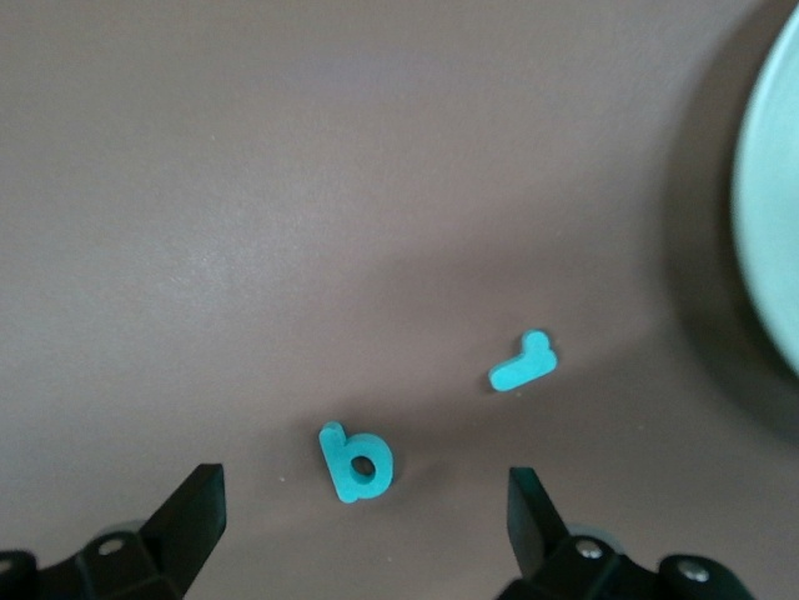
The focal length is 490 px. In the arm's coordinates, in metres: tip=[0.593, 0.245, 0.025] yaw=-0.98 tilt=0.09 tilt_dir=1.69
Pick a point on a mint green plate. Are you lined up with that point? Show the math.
Mint green plate: at (767, 161)
Spot straight below the gripper: (379, 451)
Error right in the picture ~ 0.135 m
Error up in the picture ~ 0.107 m
Picture right, in the arm's axes = (cos(yaw), sin(yaw)) = (cos(-0.98), sin(-0.98)) = (0.557, -0.830)
Picture up, in the arm's axes = (-sin(yaw), cos(yaw)) = (0.830, 0.557)
Move = error right * picture right + error up * picture up = 0.135 * (0.557, -0.830) + 0.107 * (0.830, 0.557) = (0.164, -0.052) m
New position = tip + move = (0.593, 0.245) + (0.164, -0.052) = (0.757, 0.193) m
Length of the move = sqrt(0.164**2 + (-0.052)**2) = 0.172 m
Lined up (within 0.02 m)? 0.172 >= 0.02, so no
